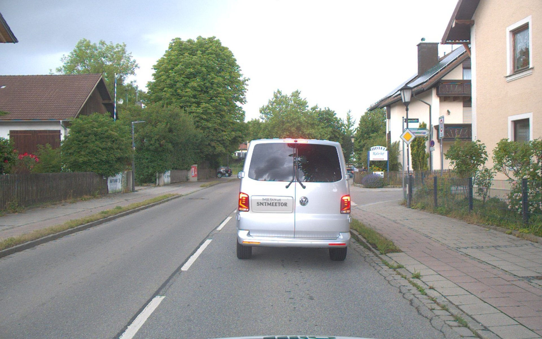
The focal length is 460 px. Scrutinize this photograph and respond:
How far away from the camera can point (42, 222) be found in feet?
38.9

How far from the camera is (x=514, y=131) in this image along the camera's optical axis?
58.7ft

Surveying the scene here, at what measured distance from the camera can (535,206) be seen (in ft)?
31.5

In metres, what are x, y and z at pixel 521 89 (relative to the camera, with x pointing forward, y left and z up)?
(14.41, -7.79, 2.31)

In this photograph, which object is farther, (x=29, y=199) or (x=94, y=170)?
(x=94, y=170)

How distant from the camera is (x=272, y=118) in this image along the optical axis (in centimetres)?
7987

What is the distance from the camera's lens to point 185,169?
135 feet

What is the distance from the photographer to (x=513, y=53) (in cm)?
1497

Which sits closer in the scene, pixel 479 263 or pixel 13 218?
pixel 479 263

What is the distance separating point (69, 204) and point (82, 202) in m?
1.00

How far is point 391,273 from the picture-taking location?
6.92 meters

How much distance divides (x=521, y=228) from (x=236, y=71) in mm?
44843

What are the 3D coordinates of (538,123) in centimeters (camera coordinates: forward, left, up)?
(1364, -787, 123)

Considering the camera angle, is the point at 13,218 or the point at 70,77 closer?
the point at 13,218

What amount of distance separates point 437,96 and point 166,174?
2109 centimetres

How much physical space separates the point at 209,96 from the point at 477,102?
32.7 m

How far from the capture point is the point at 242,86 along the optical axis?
4908cm

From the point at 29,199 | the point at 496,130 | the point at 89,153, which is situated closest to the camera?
the point at 29,199

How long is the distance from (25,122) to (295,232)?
33356 millimetres

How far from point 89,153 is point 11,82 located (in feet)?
80.8

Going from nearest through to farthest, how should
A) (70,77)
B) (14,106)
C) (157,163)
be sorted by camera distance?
(157,163), (14,106), (70,77)

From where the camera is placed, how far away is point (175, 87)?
4521 centimetres

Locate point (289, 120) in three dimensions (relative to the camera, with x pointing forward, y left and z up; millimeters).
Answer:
(77168, -2330, 7481)
